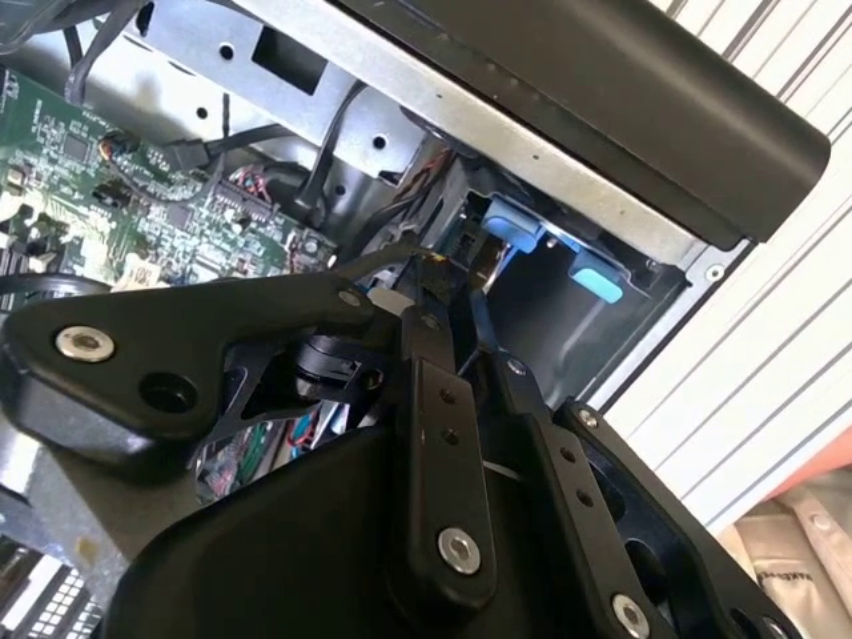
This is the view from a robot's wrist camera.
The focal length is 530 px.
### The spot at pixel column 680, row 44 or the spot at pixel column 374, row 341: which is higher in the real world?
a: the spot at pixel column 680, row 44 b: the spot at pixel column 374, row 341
b

